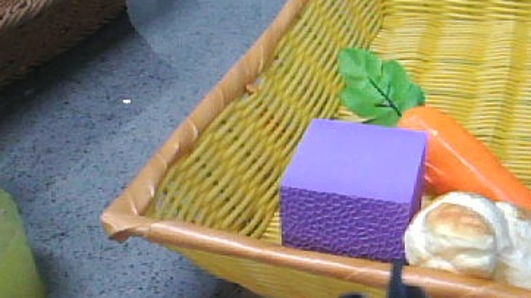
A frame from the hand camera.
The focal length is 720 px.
### Poking the green leaf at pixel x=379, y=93 so it moves toward the image's vertical centre line: left or right side? Return JSON.
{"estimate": "right"}

### The green leaf would vanish from the frame earliest under a pan in which direction, left or right? Return JSON.
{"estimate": "left"}

### Is the purple sponge most distant from the left or right edge of the photo? Return JSON.
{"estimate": "left"}

